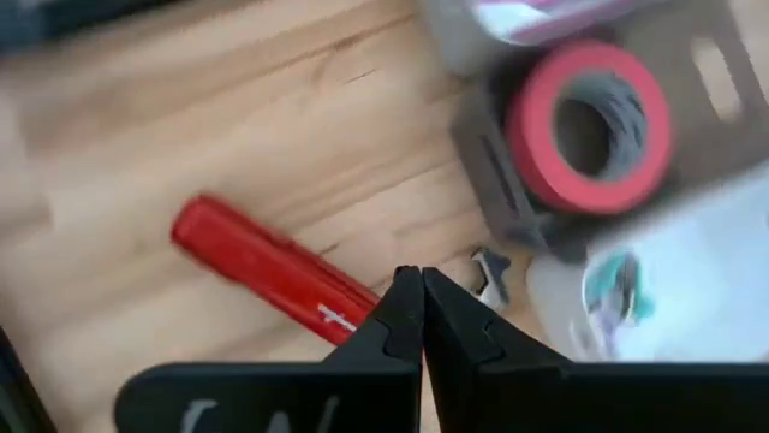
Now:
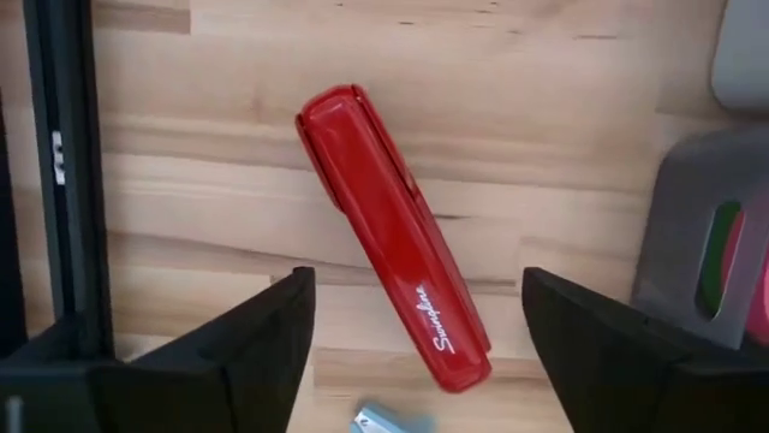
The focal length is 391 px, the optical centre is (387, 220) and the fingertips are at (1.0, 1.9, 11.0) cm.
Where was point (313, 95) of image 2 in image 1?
[174, 216]
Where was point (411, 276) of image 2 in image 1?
[312, 304]
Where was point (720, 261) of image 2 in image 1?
[503, 175]
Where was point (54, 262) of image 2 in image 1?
out of view
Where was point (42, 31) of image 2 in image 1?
out of view
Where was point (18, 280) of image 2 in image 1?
out of view
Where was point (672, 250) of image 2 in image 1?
[487, 184]
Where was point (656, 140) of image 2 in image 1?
[439, 120]
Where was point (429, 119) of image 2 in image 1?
[279, 187]
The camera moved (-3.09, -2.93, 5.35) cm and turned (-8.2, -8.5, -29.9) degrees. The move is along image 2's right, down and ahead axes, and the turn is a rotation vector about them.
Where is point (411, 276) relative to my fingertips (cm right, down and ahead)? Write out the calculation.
Match in image 1: (312, 304)
Lens distortion: small
Corrected for the turn = (312, 304) rotated by (8.2, 8.5, 29.9) degrees = (353, 216)
Shift in y = 216 - 276 = -60 px
Pixels from centre = 216 - 220 = -4 px
Depth = (focal length × move down - pixels from centre × move ahead) / shift = (391 × (-2.93) - (-4) × 5.35) / (-60) = (-1145.63 - (-21.4)) / (-60) = -1124.23 / (-60) = 18.7 cm
Right of the camera = (x - centre x) × depth / focal length = (411 - 387) × 18.7 / 391 = 1.1 cm
Down from the camera = (y - centre y) × depth / focal length = (276 - 220) × 18.7 / 391 = 2.7 cm
Offset = (right, down, depth) - fingertips = (1.1, 2.7, 18.7) - (1.0, 1.9, 11.0) = (0.1, 0.8, 7.7) cm
If I closed now, would that point be between the fingertips? no
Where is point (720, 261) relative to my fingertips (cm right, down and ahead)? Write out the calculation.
Match in image 1: (503, 175)
Lens distortion: small
Corrected for the turn = (503, 175) rotated by (8.2, 8.5, 29.9) degrees = (592, 200)
Shift in x = 592 - 720 = -128 px
Pixels from centre = 592 - 387 = 205 px
Depth = (focal length × move right - pixels from centre × move ahead) / shift = (391 × (-3.09) - 205 × 5.35) / (-128) = (-1208.19 - 1096.75) / (-128) = -2304.94 / (-128) = 18.0 cm
Right of the camera ≈ 15.6 cm
Down from the camera ≈ 1.9 cm
Offset = (right, down, depth) - fingertips = (15.6, 1.9, 18.0) - (1.0, 1.9, 11.0) = (14.6, 0.0, 7.0) cm
If I closed now, would that point be between the fingertips? no
